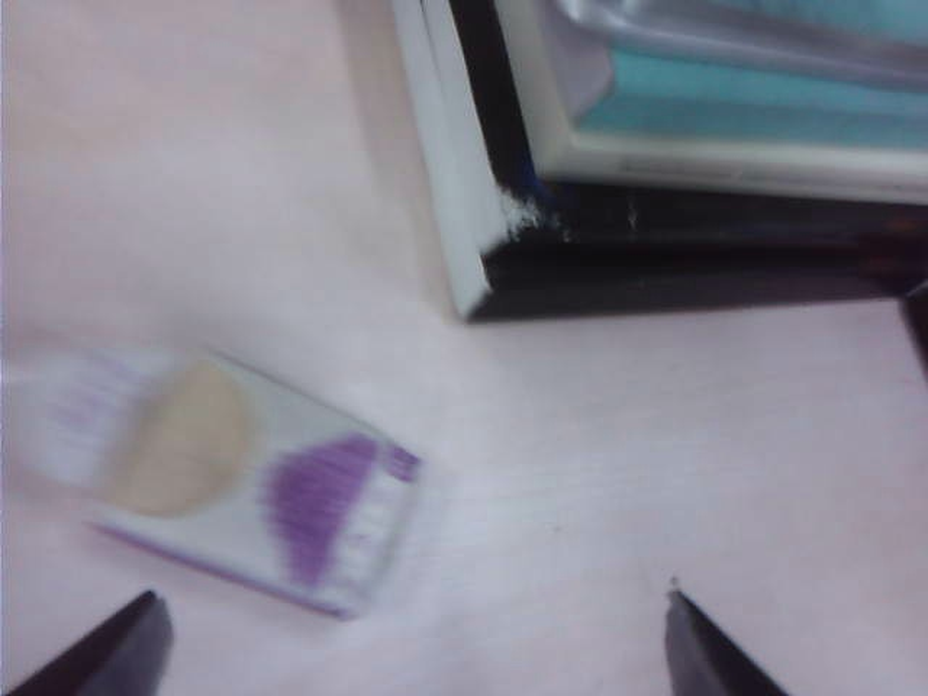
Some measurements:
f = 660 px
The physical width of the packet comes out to 6 centimeters.
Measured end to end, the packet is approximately 11 centimeters.
